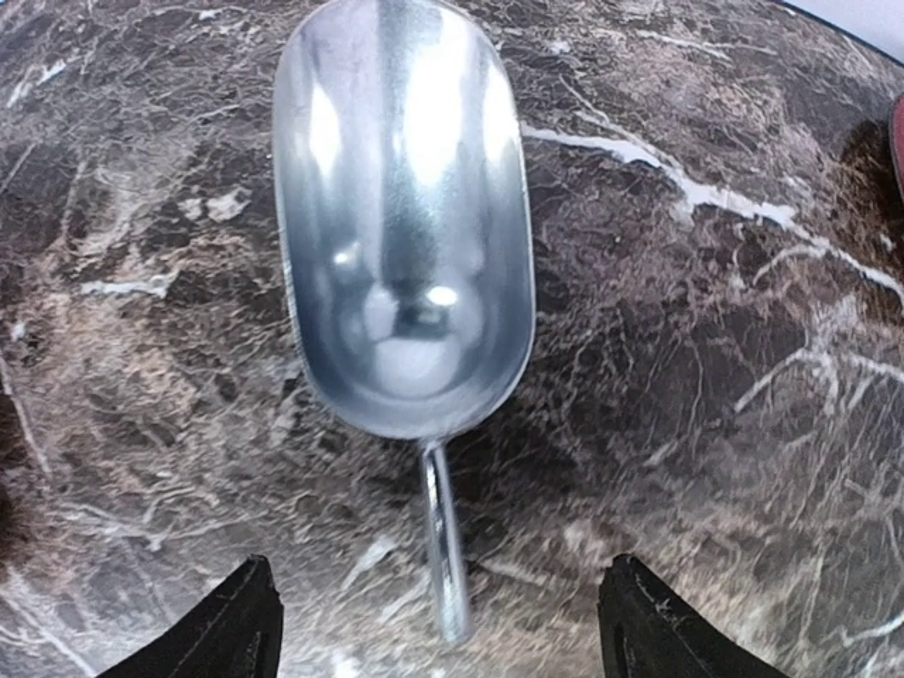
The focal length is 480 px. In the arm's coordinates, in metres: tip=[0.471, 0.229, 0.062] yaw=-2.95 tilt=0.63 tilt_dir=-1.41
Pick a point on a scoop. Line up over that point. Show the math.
Scoop: pixel (403, 211)
Going straight down, the gripper lands at: (438, 541)
Error right in the picture ≈ -0.008 m
Error up in the picture ≈ 0.080 m
Picture right, in the arm's axes = (cos(yaw), sin(yaw)) = (cos(-2.95), sin(-2.95)) = (-0.982, -0.190)
Picture up, in the arm's axes = (-sin(yaw), cos(yaw)) = (0.190, -0.982)
Move = error right * picture right + error up * picture up = -0.008 * (-0.982, -0.190) + 0.080 * (0.190, -0.982) = (0.023, -0.077) m
Goal = tip + move = (0.471, 0.229) + (0.023, -0.077) = (0.494, 0.152) m
Length of the move = sqrt(0.023^2 + (-0.077)^2) = 0.080 m
Lined up already (within 0.02 m)? 0.080 >= 0.02, so no
